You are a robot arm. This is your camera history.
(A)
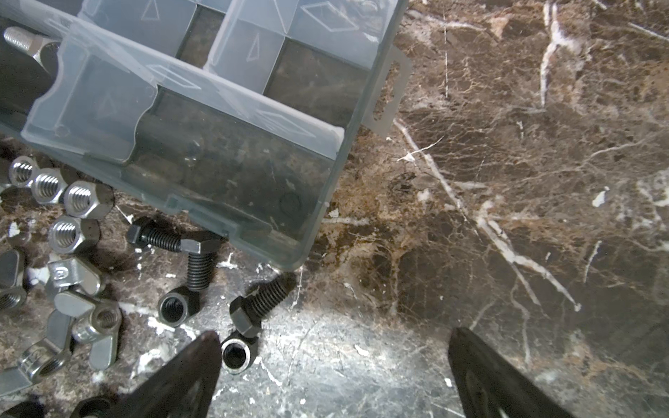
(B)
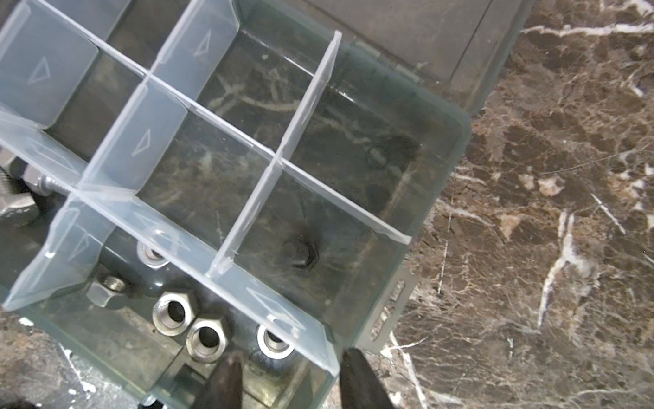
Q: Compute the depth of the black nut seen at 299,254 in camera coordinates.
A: 20.1cm
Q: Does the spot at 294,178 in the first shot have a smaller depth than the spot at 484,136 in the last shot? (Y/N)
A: Y
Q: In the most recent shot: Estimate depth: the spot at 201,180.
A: 19.6cm
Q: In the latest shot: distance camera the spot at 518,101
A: 21.8cm
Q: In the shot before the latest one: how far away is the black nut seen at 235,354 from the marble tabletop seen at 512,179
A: 21.3cm
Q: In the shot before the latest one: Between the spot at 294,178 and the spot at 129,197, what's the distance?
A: 12.3cm
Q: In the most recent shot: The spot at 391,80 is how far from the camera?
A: 16.5cm
